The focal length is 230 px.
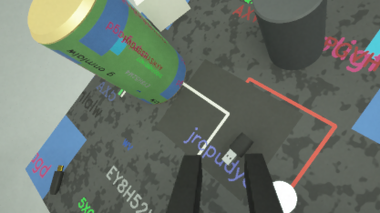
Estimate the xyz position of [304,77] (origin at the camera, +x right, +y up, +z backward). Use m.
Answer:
(0.102, 0.025, -0.197)

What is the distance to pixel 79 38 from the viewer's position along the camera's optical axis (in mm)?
169

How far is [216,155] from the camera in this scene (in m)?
0.212

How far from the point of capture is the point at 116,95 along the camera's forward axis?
0.994 feet

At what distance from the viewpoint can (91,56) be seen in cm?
18.3

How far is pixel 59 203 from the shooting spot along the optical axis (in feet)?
0.935

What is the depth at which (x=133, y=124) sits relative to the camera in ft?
0.897

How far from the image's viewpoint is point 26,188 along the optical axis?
1.425m

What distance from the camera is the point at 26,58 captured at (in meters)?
1.927

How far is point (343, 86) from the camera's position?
17.9 centimetres

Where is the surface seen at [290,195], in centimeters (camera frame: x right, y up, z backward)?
(7.8, -7.0, -16.9)

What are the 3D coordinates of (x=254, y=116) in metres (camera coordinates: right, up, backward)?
(0.060, -0.009, -0.207)

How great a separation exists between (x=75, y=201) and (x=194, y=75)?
0.634 ft

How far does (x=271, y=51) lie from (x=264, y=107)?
0.049 metres
